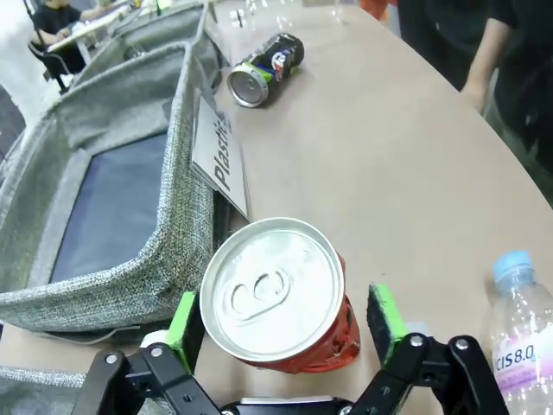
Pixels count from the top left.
I need the actual distance from the crushed red can located at column 272, row 289 to pixel column 139, row 290, not the on-screen one.
Approx. 9.2 cm.
Compute the depth of pixel column 290, row 54 in camera coordinates.
Approx. 40.3 cm.
When you look at this photo, can you tell me which of the two, pixel column 198, row 213 or the crushed red can located at column 272, row 289, is positioned farther away from the camera that took it?
Pixel column 198, row 213.
Is pixel column 214, row 79 nearer the camera than pixel column 123, row 15, or is it the reverse?
Pixel column 214, row 79.
So how far away from us is pixel column 362, row 294 in this picture?
Approx. 22.0 cm.
